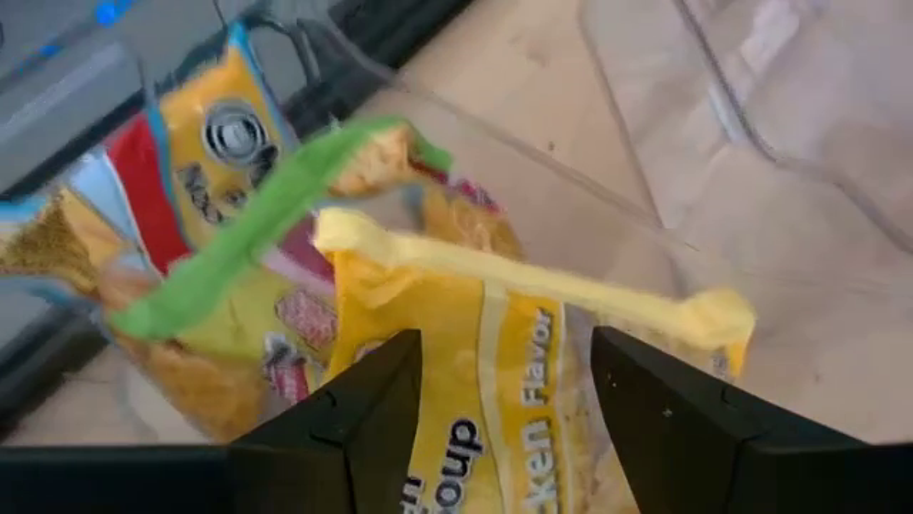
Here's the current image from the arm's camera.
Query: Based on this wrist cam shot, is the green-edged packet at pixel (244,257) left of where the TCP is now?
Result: Yes.
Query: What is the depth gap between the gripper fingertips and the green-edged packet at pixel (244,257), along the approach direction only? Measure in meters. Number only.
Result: 0.019
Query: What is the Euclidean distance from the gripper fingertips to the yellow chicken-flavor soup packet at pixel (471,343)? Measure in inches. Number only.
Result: 0.3
